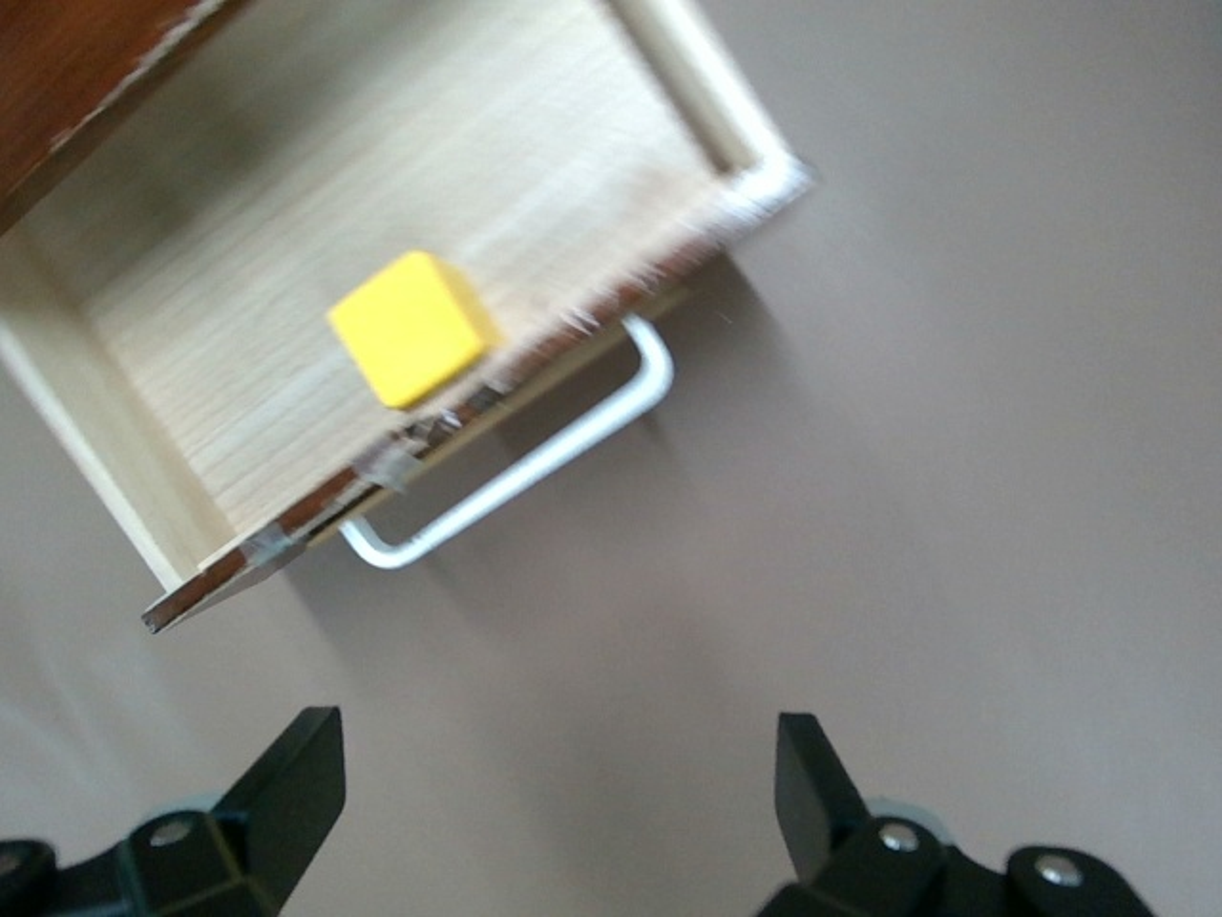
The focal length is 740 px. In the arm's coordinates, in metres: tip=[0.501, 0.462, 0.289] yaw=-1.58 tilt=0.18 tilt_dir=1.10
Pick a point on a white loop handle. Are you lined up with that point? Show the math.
White loop handle: at (646, 386)
Where the gripper would land: (669, 539)
Error right in the image ≈ 0.000 m
Error up in the image ≈ 0.086 m
Image right, in the arm's axes = (cos(yaw), sin(yaw)) = (cos(-1.58), sin(-1.58)) = (-0.009, -1.000)
Image up, in the arm's axes = (-sin(yaw), cos(yaw)) = (1.000, -0.009)
Move = error right * image right + error up * image up = 0.000 * (-0.009, -1.000) + 0.086 * (1.000, -0.009) = (0.086, -0.001) m
Goal = tip + move = (0.501, 0.462) + (0.086, -0.001) = (0.587, 0.461) m
Distance to move = sqrt(0.086^2 + (-0.001)^2) = 0.086 m
Lined up (within 0.02 m)? 0.086 >= 0.02, so no
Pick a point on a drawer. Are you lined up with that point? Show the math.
Drawer: at (575, 148)
Where the gripper would land: (669, 539)
Error right in the image ≈ -0.031 m
Error up in the image ≈ 0.195 m
Image right, in the arm's axes = (cos(yaw), sin(yaw)) = (cos(-1.58), sin(-1.58)) = (-0.009, -1.000)
Image up, in the arm's axes = (-sin(yaw), cos(yaw)) = (1.000, -0.009)
Move = error right * image right + error up * image up = -0.031 * (-0.009, -1.000) + 0.195 * (1.000, -0.009) = (0.195, 0.029) m
Goal = tip + move = (0.501, 0.462) + (0.195, 0.029) = (0.696, 0.491) m
Distance to move = sqrt(0.195^2 + 0.029^2) = 0.197 m
Lined up (within 0.02 m)? 0.197 >= 0.02, so no
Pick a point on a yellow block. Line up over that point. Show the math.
Yellow block: at (413, 325)
Where the gripper would land: (669, 539)
Error right in the image ≈ -0.091 m
Error up in the image ≈ 0.111 m
Image right, in the arm's axes = (cos(yaw), sin(yaw)) = (cos(-1.58), sin(-1.58)) = (-0.009, -1.000)
Image up, in the arm's axes = (-sin(yaw), cos(yaw)) = (1.000, -0.009)
Move = error right * image right + error up * image up = -0.091 * (-0.009, -1.000) + 0.111 * (1.000, -0.009) = (0.112, 0.090) m
Goal = tip + move = (0.501, 0.462) + (0.112, 0.090) = (0.613, 0.552) m
Distance to move = sqrt(0.112^2 + 0.090^2) = 0.144 m
Lined up before the move (within 0.02 m)? 0.144 >= 0.02, so no
